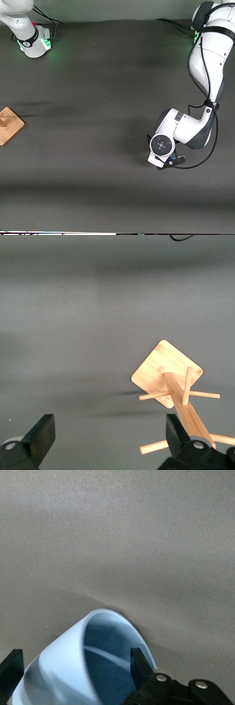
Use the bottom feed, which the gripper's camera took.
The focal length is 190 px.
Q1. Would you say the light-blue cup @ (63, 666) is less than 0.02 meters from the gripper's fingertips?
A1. no

